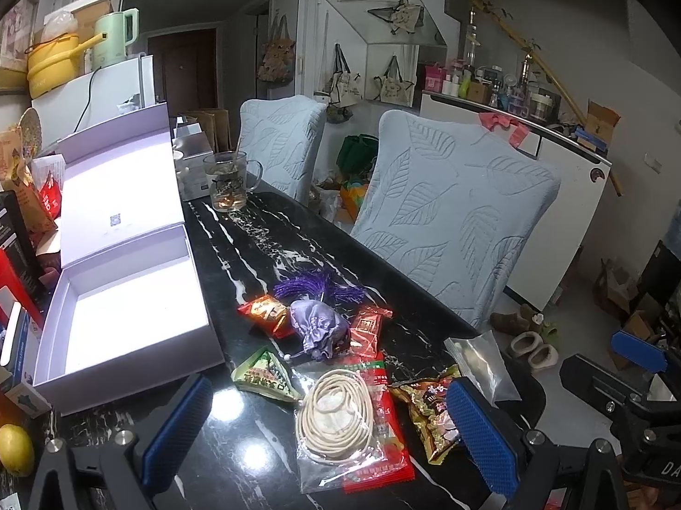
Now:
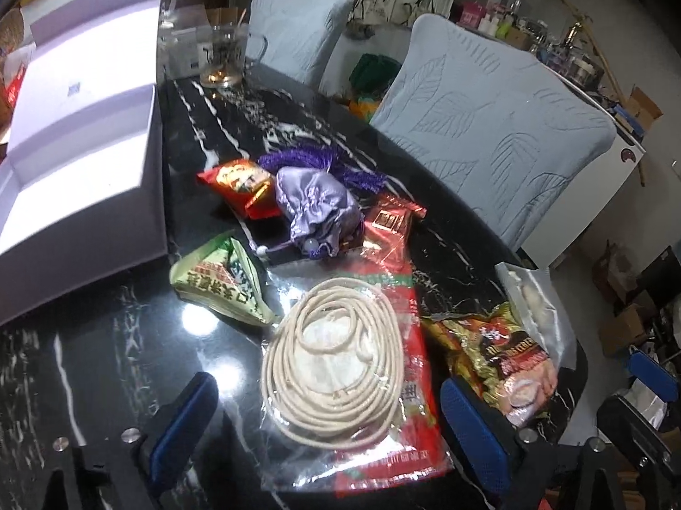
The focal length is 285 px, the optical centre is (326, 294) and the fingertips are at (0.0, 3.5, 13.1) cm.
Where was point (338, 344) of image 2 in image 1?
[337, 407]
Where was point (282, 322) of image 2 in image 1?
[305, 398]
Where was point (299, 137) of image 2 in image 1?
[300, 262]
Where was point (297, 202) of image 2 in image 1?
[305, 328]
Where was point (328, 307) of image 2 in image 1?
[330, 387]
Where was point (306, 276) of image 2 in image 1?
[315, 370]
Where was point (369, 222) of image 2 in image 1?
[353, 328]
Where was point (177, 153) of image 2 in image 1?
[209, 280]
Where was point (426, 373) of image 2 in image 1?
[394, 417]
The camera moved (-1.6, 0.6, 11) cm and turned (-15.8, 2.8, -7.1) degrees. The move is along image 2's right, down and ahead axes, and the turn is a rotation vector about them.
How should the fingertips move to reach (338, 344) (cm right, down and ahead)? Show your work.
Same point in image 1: (337, 407)
Lens distortion: small
With the camera's turn undone = (337, 407) rotated by (15.8, -2.8, 7.1) degrees = (314, 323)
Disparity in x = 314 - 338 = -24 px
Pixels from centre = 314 - 326 = -12 px
Depth = (focal length * move right - pixels from centre * move ahead) / disparity = (285 * (-1.6) - (-12) * 11) / (-24) = (-456 - (-132)) / (-24) = -324 / (-24) = 13.5 cm
Right of the camera = (x - centre x) * depth / focal length = (338 - 326) * 13.5 / 285 = 0.6 cm
Down from the camera = (y - centre y) * depth / focal length = (344 - 294) * 13.5 / 285 = 2.4 cm
Offset = (right, down, depth) - fingertips = (0.6, 2.4, 13.5) - (0.0, 3.5, 13.1) = (0.6, -1.1, 0.4) cm
Between the fingers? maybe
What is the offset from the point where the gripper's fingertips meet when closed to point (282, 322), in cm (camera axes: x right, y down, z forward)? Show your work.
Same point in image 1: (305, 398)
Lens distortion: too large to triangulate
Depth by eye: about 14.5 cm
Right of the camera = (x - centre x) * depth / focal length = (282 - 326) * 14.5 / 285 = -2.2 cm
Down from the camera = (y - centre y) * depth / focal length = (322 - 294) * 14.5 / 285 = 1.4 cm
Offset = (right, down, depth) - fingertips = (-2.2, 1.4, 14.5) - (0.0, 3.5, 13.1) = (-2.2, -2.1, 1.4) cm
Between the fingers? no
